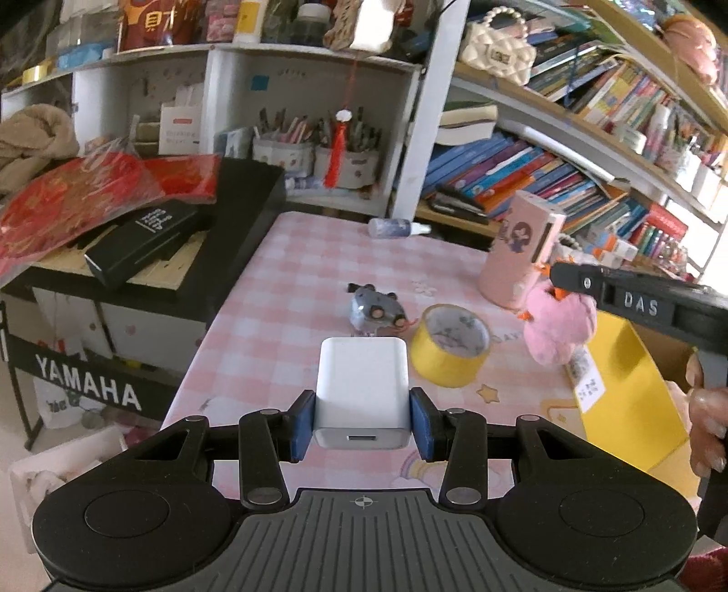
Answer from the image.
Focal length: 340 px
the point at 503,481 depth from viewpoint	9.9 in
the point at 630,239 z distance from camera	26.9 in
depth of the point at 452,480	2.6 in
